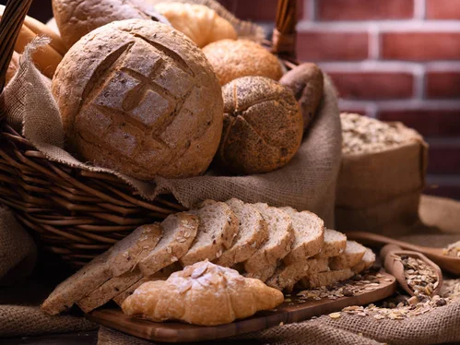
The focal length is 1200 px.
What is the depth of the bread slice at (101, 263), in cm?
154.9
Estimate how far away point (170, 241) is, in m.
1.54
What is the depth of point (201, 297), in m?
1.50
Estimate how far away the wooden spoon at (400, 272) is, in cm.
171.3
